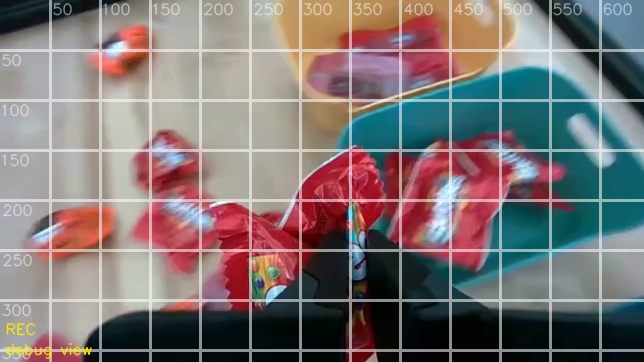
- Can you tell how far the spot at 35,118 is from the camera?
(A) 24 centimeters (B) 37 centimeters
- B
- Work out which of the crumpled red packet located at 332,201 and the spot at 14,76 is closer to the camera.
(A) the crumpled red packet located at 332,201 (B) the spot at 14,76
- A
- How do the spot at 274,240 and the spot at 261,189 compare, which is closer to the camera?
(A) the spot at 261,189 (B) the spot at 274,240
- B
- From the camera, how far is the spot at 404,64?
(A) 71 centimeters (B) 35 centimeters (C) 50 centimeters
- B
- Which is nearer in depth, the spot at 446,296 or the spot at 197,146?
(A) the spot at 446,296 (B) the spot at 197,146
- A
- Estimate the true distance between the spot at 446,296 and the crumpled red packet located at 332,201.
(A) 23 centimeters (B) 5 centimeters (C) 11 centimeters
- B
